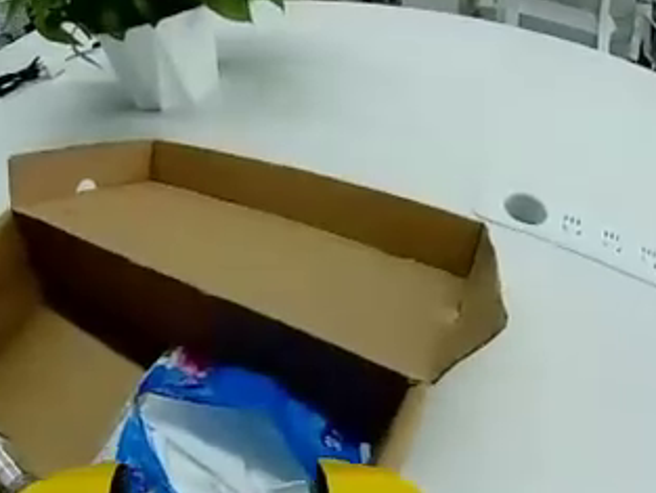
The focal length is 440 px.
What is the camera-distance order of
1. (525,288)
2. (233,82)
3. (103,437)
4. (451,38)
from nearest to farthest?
(103,437), (525,288), (233,82), (451,38)

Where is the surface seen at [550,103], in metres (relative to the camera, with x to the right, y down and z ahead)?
(0.302, -0.184, 0.509)

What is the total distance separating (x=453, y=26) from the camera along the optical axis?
734 mm

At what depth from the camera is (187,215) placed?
0.304 m

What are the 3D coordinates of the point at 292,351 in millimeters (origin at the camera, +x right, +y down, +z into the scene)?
(-15, 46, 189)

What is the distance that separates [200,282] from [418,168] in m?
0.269

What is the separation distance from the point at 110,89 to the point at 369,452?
0.683 metres

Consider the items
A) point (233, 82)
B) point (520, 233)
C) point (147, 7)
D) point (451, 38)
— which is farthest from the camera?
point (451, 38)

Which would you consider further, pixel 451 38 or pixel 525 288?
pixel 451 38

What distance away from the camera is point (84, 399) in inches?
9.61

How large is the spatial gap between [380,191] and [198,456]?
0.688ft

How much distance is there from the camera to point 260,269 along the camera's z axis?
0.765 ft

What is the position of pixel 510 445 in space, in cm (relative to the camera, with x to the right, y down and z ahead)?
(11.3, 11.1, 22.4)

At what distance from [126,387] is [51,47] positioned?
3.688 feet

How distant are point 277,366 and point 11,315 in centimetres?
22.7

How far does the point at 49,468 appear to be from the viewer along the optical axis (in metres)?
0.205

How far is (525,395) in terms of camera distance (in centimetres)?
24.6

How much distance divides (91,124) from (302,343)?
52.3 centimetres

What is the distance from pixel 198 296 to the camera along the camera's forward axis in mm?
201

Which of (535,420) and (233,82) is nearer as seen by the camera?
(535,420)

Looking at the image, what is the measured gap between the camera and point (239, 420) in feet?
0.611

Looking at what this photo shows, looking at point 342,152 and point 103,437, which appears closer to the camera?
point 103,437

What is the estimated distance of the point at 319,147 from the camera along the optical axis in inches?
17.44
